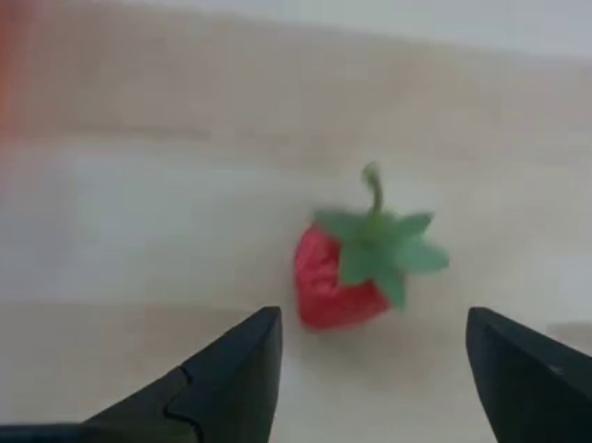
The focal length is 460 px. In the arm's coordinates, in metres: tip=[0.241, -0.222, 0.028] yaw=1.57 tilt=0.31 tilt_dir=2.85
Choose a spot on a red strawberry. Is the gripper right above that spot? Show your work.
Red strawberry: pixel (353, 272)
Where the gripper would land: (377, 313)
Gap right in the picture ≈ -0.008 m
Gap up in the picture ≈ 0.012 m
Picture right, in the arm's axes = (cos(yaw), sin(yaw)) = (cos(1.57), sin(1.57)) = (0.001, 1.000)
Picture up, in the arm's axes = (-sin(yaw), cos(yaw)) = (-1.000, 0.001)
Move = gap right × picture right + gap up × picture up = -0.008 × (0.001, 1.000) + 0.012 × (-1.000, 0.001) = (-0.012, -0.008) m
Target = tip + move = (0.241, -0.222) + (-0.012, -0.008) = (0.229, -0.230) m
Distance to move = √((-0.012)² + (-0.008)²) = 0.014 m
Lined up (within 0.02 m)? 0.014 < 0.02, so yes
